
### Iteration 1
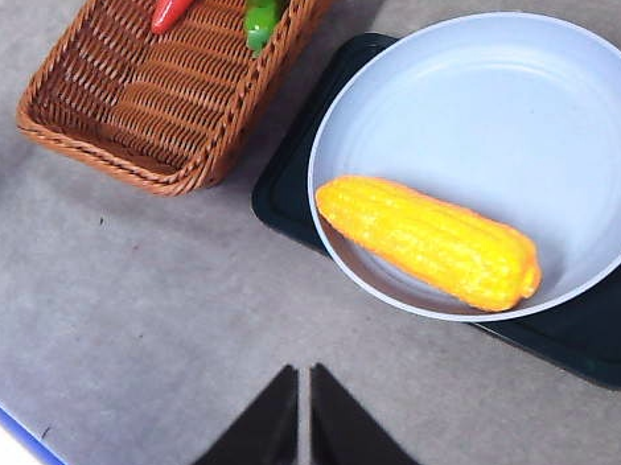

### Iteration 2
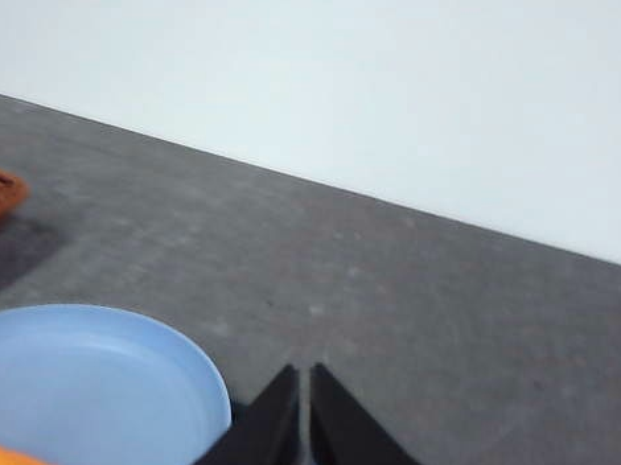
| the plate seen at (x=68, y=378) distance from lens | 37.8 centimeters |
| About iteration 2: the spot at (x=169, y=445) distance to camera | 34.5 centimeters |
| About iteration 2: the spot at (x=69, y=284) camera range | 47.9 centimeters |
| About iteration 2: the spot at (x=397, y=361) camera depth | 47.0 centimeters |
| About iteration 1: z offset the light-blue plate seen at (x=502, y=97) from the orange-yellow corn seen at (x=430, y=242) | 6.7 centimeters |
